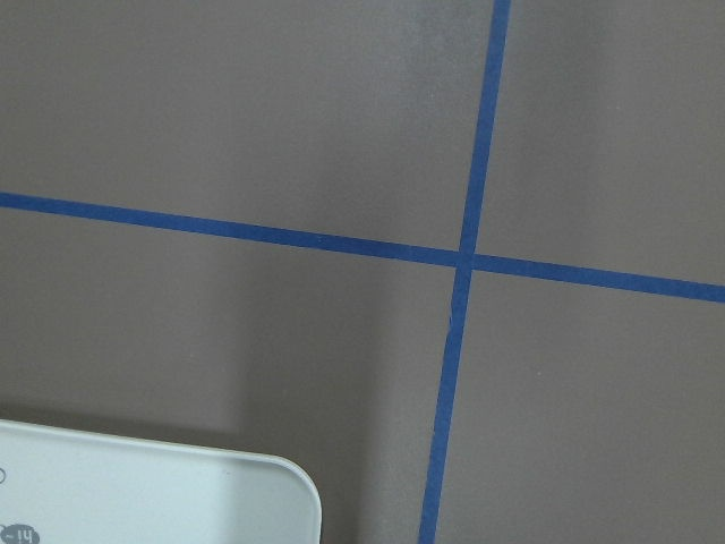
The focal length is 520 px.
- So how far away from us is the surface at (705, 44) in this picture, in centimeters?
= 31.5
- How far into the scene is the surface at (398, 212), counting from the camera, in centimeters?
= 33.0
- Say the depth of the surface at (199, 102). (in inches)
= 13.4
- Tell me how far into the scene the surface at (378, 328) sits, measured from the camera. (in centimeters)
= 33.1
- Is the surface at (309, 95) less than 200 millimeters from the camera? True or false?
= False
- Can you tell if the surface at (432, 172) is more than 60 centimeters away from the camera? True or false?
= False
